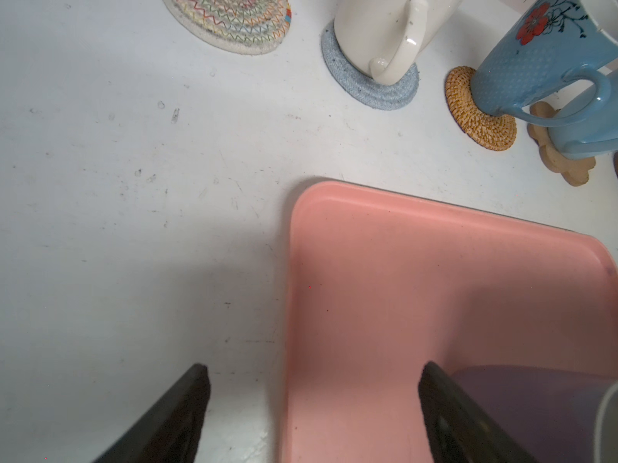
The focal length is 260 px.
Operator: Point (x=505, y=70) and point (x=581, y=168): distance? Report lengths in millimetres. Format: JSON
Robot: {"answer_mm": 202}
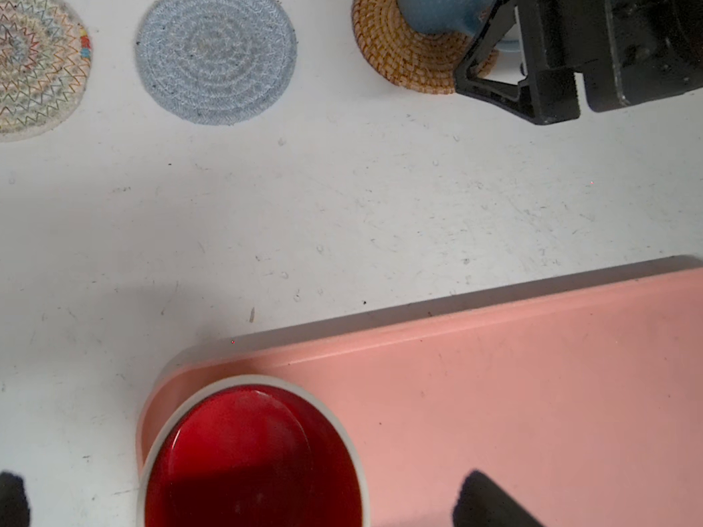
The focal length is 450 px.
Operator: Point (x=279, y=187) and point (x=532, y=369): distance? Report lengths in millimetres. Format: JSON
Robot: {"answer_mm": 179}
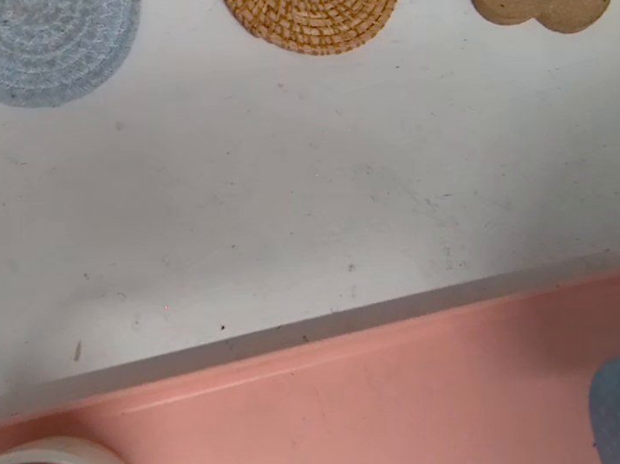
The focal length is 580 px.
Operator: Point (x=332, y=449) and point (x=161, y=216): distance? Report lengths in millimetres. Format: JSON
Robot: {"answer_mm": 126}
